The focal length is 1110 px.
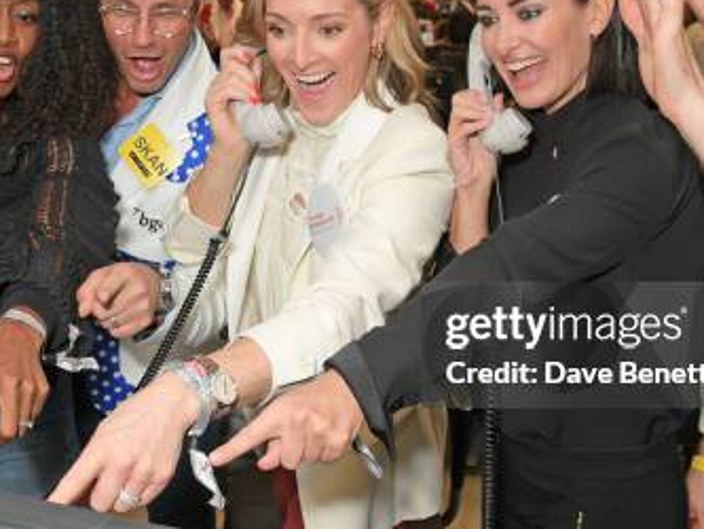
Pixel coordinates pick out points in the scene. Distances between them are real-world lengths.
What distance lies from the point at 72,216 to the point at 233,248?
27 centimetres

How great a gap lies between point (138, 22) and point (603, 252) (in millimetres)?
1039

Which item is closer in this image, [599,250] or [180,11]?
[599,250]

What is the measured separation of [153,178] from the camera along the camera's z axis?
207 centimetres

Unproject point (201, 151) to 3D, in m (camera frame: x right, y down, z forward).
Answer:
(-0.28, -0.21, 2.07)

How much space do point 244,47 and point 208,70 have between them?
368 mm

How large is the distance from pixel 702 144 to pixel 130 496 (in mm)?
663

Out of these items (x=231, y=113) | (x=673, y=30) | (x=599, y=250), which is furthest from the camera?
(x=231, y=113)

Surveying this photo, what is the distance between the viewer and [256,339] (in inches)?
51.4

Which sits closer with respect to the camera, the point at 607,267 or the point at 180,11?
the point at 607,267

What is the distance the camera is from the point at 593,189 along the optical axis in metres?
1.52

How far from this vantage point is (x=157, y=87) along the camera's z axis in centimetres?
215

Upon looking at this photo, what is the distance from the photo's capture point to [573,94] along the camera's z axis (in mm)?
1745

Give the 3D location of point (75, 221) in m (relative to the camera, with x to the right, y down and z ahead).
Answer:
(-0.46, -0.07, 1.81)

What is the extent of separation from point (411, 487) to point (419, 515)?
5 centimetres

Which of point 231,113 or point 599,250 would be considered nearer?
point 599,250

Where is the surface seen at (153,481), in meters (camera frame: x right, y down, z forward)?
(-0.19, 0.20, 1.04)

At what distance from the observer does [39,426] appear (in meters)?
1.92

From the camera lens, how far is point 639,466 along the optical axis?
1.65m

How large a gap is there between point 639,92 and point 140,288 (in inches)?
32.5

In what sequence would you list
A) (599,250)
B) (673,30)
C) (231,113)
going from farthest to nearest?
(231,113) → (599,250) → (673,30)

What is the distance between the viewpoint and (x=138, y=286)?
172 cm

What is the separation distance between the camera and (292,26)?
1.68 metres
